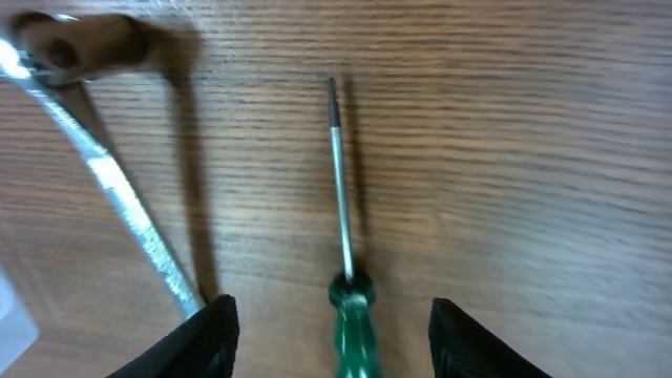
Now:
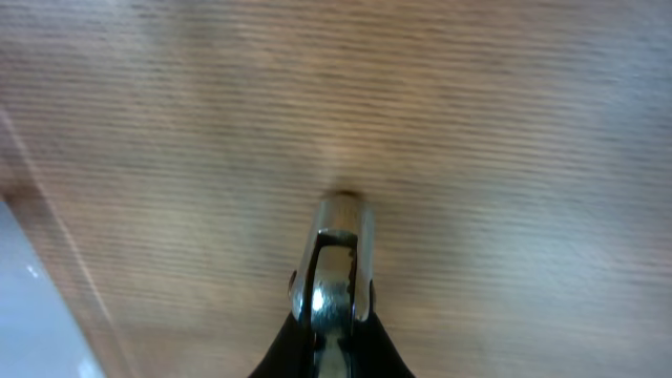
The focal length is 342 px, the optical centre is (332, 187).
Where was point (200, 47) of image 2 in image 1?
out of view
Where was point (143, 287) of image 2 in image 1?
[25, 197]
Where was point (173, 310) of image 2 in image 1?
[53, 219]
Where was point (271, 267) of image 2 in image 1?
hidden
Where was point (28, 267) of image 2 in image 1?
out of view
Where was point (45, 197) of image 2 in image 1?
out of view
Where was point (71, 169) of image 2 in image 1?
out of view
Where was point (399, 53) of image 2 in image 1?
out of view
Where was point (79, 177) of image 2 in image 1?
out of view
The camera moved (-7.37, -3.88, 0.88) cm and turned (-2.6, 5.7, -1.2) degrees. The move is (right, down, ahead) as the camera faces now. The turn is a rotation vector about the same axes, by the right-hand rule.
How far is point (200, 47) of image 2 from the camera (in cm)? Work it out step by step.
Match in image 1: out of view, so can't triangulate
Depth ≈ 7.9 cm
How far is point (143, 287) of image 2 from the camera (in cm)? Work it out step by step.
Match in image 1: (25, 197)
Lens distortion: small
With the camera's turn undone = (25, 197) rotated by (2.6, -5.7, 1.2) degrees = (-43, 174)
Parallax in x = -43 − 143 = -186 px
Pixels from centre = -43 − 332 = -375 px
Depth = (focal length × move right − pixels from centre × move ahead) ÷ parallax = (342 × (-7.37) − (-375) × 0.88) ÷ (-186) = (-2520.54 − (-330)) ÷ (-186) = -2190.54 ÷ (-186) = 11.8 cm
